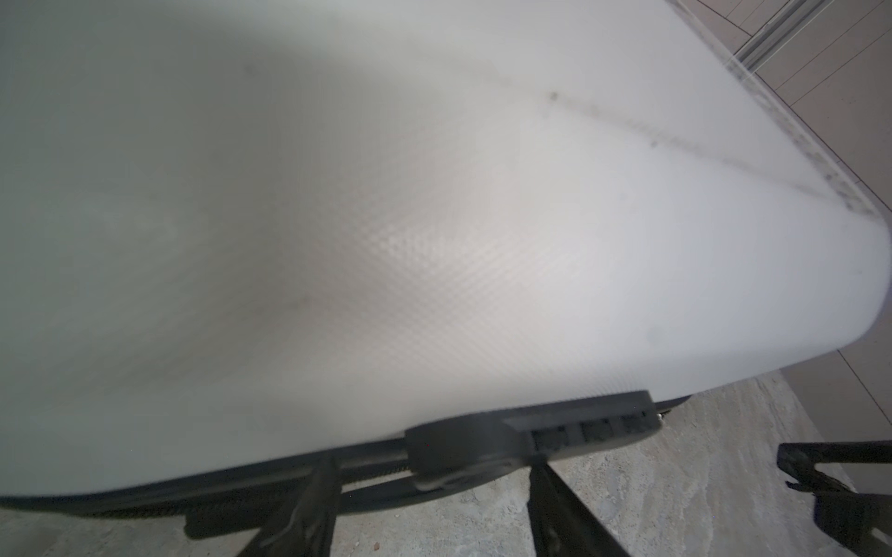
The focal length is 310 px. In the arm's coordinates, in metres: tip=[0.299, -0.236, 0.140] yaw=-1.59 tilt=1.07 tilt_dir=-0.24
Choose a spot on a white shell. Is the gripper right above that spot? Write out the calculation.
White shell: at (434, 217)
Spot straight below the gripper: (353, 492)
Gap right in the image ≈ -0.025 m (measured parallel to the ground, though from here the point appears right of the landing spot)
Gap up in the image ≈ 0.031 m
Image right, in the arm's axes = (cos(yaw), sin(yaw)) = (cos(-1.59), sin(-1.59)) = (-0.019, -1.000)
Image up, in the arm's axes = (-sin(yaw), cos(yaw)) = (1.000, -0.019)
Move = gap right × image right + gap up × image up = -0.025 × (-0.019, -1.000) + 0.031 × (1.000, -0.019) = (0.031, 0.024) m
Goal = tip + move = (0.299, -0.236) + (0.031, 0.024) = (0.330, -0.212) m
Distance to move = √(0.031² + 0.024²) = 0.039 m
Lined up (within 0.02 m)? 0.039 ≥ 0.02, so no
